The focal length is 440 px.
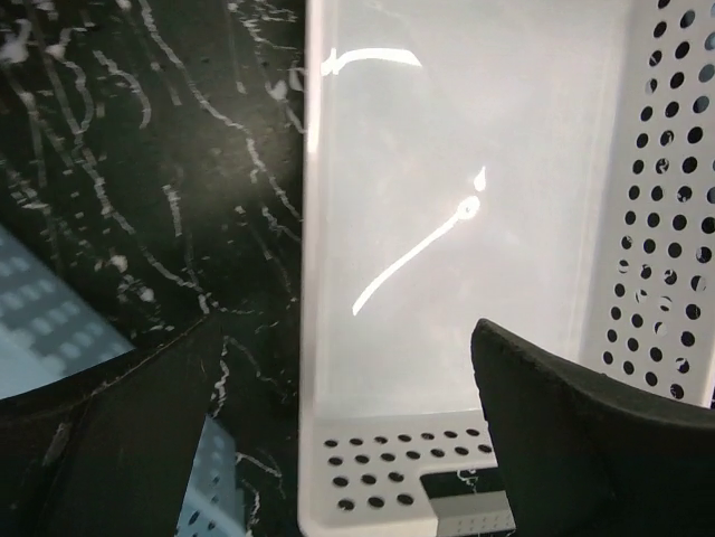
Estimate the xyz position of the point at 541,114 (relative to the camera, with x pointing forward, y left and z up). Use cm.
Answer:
(25.9, -11.4, 9.3)

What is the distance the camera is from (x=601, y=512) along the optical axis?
7.2cm

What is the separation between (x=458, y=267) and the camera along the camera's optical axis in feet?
0.878

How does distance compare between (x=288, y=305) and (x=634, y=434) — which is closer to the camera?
(x=634, y=434)

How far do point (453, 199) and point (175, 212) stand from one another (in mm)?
156

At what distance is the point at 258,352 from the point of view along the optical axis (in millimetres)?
256

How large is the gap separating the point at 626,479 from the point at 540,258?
9.08 inches

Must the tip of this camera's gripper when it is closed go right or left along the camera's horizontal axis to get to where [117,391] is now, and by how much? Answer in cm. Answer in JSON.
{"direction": "left", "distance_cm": 4.3}

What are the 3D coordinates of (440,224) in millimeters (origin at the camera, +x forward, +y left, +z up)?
(260, -54, 28)

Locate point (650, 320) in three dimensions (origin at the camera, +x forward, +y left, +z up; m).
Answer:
(0.249, -0.174, -0.028)

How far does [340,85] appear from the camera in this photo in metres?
0.234

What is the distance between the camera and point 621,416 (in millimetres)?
66

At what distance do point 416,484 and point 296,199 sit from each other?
0.534 ft

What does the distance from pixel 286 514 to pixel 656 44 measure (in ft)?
1.171

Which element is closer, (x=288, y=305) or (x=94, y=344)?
(x=94, y=344)

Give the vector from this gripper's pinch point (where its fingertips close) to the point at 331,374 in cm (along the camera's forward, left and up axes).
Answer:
(11.6, 0.9, -4.3)

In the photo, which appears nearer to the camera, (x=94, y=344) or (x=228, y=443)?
(x=94, y=344)

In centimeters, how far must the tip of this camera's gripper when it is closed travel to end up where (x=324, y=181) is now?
11.6

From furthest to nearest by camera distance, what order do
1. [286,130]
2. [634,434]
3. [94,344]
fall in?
[286,130]
[94,344]
[634,434]

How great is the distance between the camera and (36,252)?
0.733ft

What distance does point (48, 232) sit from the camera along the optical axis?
0.222m

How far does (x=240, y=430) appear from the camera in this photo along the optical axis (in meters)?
0.263

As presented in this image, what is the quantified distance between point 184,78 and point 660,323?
11.38 inches

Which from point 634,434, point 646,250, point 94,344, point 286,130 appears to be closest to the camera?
point 634,434

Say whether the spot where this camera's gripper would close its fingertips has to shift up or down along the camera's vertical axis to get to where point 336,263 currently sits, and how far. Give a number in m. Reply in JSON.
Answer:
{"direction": "up", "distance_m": 0.024}

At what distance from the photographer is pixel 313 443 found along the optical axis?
9.84 inches

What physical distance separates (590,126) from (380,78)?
135mm
